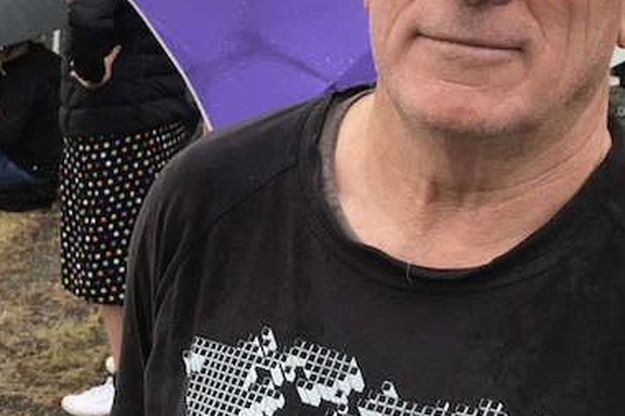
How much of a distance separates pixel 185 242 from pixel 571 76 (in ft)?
1.78

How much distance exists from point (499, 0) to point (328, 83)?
5.69ft

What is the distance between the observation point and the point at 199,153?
1451mm

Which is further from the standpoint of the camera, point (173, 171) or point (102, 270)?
point (102, 270)

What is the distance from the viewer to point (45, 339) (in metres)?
4.50

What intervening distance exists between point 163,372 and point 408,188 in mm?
418

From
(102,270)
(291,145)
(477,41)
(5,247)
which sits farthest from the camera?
(5,247)

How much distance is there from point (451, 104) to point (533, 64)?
10 centimetres

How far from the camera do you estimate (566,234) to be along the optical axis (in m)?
1.22

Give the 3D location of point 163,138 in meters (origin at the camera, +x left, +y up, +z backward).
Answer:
(0.54, 0.25, -3.76)

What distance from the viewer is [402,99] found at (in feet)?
4.05

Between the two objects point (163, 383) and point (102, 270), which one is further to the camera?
point (102, 270)

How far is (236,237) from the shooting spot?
4.51 ft

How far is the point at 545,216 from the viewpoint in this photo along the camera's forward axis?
1.26 metres

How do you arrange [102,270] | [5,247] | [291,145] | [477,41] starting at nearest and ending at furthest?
1. [477,41]
2. [291,145]
3. [102,270]
4. [5,247]

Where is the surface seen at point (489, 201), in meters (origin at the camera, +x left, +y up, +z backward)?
(-0.21, 0.01, -1.29)

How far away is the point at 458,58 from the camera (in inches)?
46.6

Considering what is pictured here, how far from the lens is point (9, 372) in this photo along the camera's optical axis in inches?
166

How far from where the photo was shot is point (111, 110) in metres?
3.62

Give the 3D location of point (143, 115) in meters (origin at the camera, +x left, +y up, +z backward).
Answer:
(0.60, 0.33, -3.67)

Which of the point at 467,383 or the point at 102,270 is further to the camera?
the point at 102,270

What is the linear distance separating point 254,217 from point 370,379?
27 centimetres

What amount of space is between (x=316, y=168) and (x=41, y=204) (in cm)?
498
